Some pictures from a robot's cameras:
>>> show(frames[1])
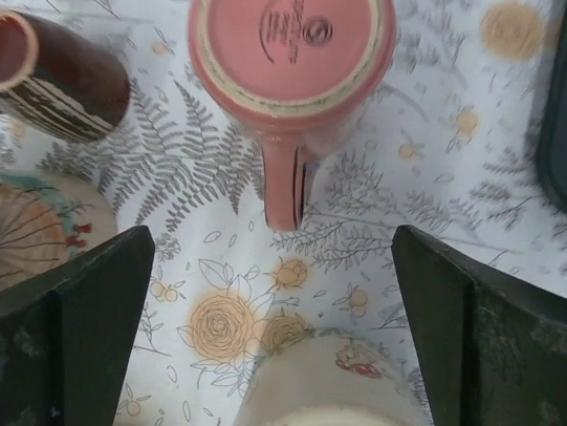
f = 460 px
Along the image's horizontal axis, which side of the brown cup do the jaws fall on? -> right
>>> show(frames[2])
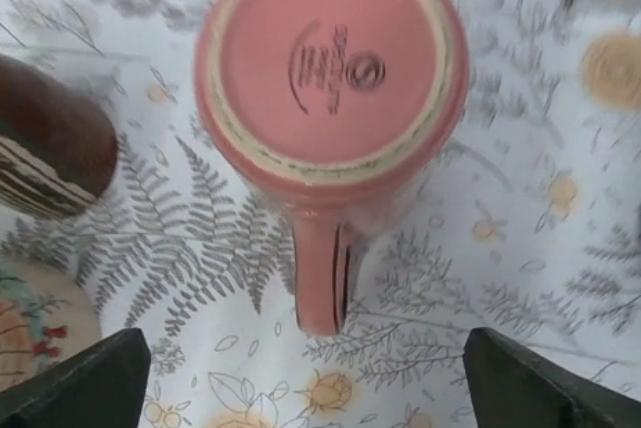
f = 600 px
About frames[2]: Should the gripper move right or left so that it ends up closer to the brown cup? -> left
